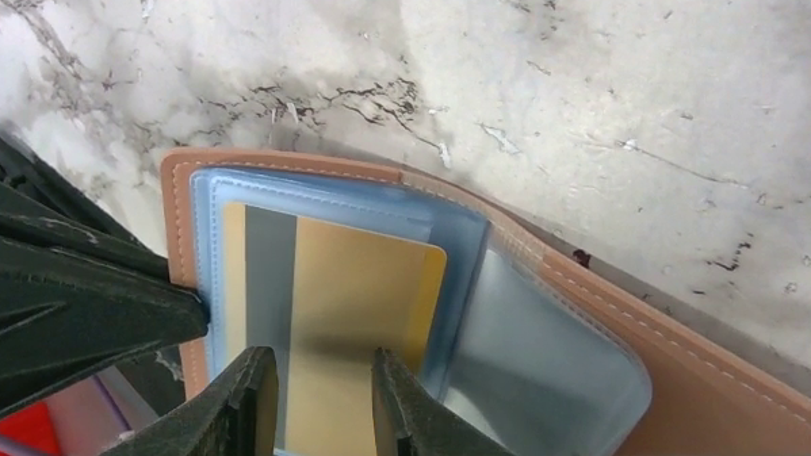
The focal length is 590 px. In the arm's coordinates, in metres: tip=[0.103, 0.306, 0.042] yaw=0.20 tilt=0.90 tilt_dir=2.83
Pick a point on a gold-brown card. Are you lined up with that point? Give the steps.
Gold-brown card: at (362, 310)
Going straight down, the gripper lands at: (334, 354)
Gap right in the image ~ 0.006 m
Gap up in the image ~ 0.014 m
Image right, in the arm's axes = (cos(yaw), sin(yaw)) = (cos(0.20), sin(0.20)) = (0.980, 0.199)
Image up, in the arm's axes = (-sin(yaw), cos(yaw)) = (-0.199, 0.980)
Move = gap right * image right + gap up * image up = 0.006 * (0.980, 0.199) + 0.014 * (-0.199, 0.980) = (0.003, 0.015) m
Target = tip + move = (0.103, 0.306) + (0.003, 0.015) = (0.106, 0.321) m
Distance to move = sqrt(0.003**2 + 0.015**2) = 0.015 m
Lined up (within 0.02 m)? 0.015 < 0.02, so yes
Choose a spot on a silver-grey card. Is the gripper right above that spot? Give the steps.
Silver-grey card: at (267, 276)
Going straight down, the gripper lands at: (334, 354)
Gap right in the image ~ -0.014 m
Gap up in the image ~ 0.020 m
Image right, in the arm's axes = (cos(yaw), sin(yaw)) = (cos(0.20), sin(0.20)) = (0.980, 0.199)
Image up, in the arm's axes = (-sin(yaw), cos(yaw)) = (-0.199, 0.980)
Move = gap right * image right + gap up * image up = -0.014 * (0.980, 0.199) + 0.020 * (-0.199, 0.980) = (-0.018, 0.017) m
Target = tip + move = (0.103, 0.306) + (-0.018, 0.017) = (0.085, 0.323) m
Distance to move = sqrt((-0.018)**2 + 0.017**2) = 0.025 m
Lined up (within 0.02 m)? 0.025 >= 0.02, so no
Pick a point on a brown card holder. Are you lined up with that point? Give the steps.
Brown card holder: at (714, 391)
Going straight down, the gripper lands at: (334, 354)
Gap right in the image ~ 0.077 m
Gap up in the image ~ 0.019 m, after correcting for the viewing angle (in raw pixels, the point is below the landing spot)
Image right, in the arm's axes = (cos(yaw), sin(yaw)) = (cos(0.20), sin(0.20)) = (0.980, 0.199)
Image up, in the arm's axes = (-sin(yaw), cos(yaw)) = (-0.199, 0.980)
Move = gap right * image right + gap up * image up = 0.077 * (0.980, 0.199) + 0.019 * (-0.199, 0.980) = (0.072, 0.034) m
Target = tip + move = (0.103, 0.306) + (0.072, 0.034) = (0.175, 0.340) m
Distance to move = sqrt(0.072**2 + 0.034**2) = 0.080 m
Lined up (within 0.02 m)? 0.080 >= 0.02, so no
